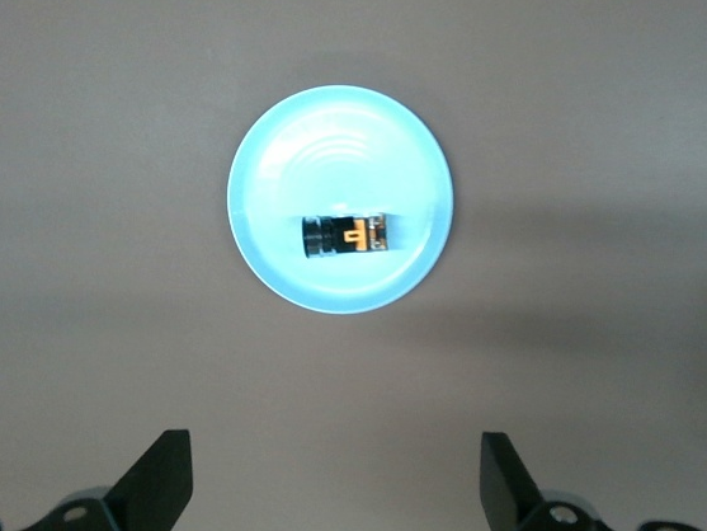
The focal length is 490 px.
### Width of the blue plate please. Answer in a sentence.
That'd be about 18.6 cm.

### What distance is there between the blue plate @ [336, 135] and the orange switch @ [344, 236]? Answer in a sentence.
That's roughly 8.5 cm.

### Camera-to-blue plate range? Tell me briefly.
Looks like 40.1 cm.

### what is distance of the orange switch to the camera
Answer in a sentence.
It's about 38.9 cm away.

